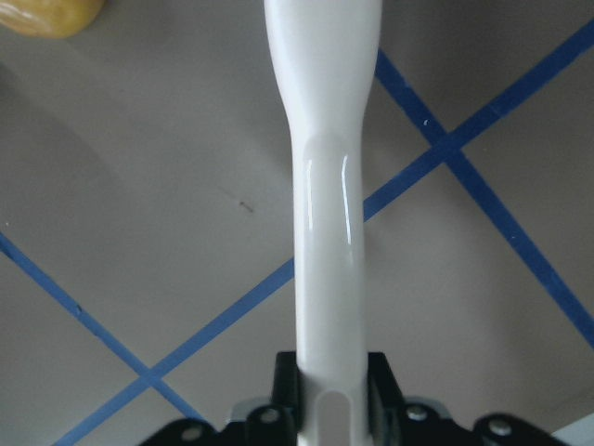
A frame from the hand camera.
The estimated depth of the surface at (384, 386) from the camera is 0.131 m.
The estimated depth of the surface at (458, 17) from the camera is 0.197 m.
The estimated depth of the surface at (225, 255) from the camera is 0.251 m.
